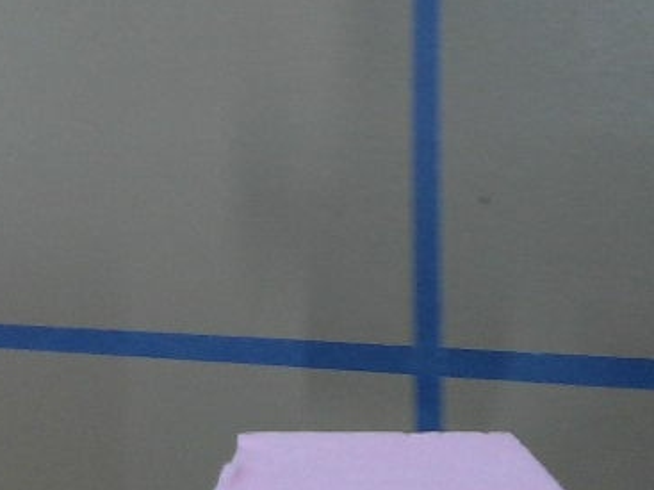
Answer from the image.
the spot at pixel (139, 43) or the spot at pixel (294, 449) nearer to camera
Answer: The spot at pixel (294, 449) is nearer the lens.
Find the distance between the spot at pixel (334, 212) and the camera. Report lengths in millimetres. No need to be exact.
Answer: It's 291 mm away.
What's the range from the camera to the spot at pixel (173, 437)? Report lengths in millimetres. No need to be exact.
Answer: I'd estimate 298 mm.
